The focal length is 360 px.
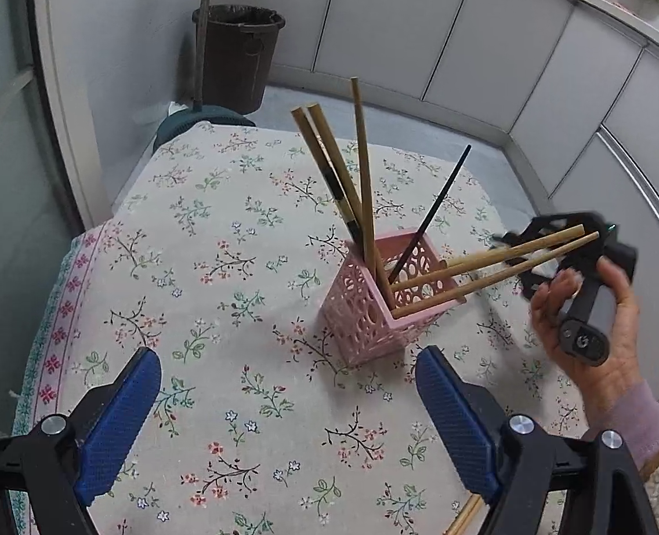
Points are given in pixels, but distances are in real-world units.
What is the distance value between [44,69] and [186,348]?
28.1 cm

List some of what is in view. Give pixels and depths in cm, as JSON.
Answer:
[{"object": "dark bin", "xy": [238, 51], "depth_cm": 78.2}, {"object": "floral tablecloth", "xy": [232, 284], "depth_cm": 33.5}, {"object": "pink perforated holder", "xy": [383, 307], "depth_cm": 24.5}]

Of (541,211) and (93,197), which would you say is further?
(541,211)

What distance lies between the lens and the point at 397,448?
0.281 meters

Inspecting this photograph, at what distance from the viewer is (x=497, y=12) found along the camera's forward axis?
85.6 cm

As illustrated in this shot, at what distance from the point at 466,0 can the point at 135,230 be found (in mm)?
1154

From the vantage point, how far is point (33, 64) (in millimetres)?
183

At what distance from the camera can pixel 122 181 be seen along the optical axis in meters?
0.681

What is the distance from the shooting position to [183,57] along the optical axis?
2.812 feet

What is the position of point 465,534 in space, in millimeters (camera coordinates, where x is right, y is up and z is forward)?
(131, -241, 240)

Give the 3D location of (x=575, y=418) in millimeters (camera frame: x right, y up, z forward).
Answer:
(312, -187, 339)

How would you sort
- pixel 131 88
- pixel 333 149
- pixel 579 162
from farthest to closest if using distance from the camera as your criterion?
pixel 579 162, pixel 131 88, pixel 333 149

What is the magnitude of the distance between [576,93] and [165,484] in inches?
52.85

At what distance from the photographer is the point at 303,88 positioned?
1135 mm

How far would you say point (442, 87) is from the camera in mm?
1119

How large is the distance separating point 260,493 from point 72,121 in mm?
388

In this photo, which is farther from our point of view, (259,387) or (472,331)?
(472,331)

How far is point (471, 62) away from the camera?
102.2cm
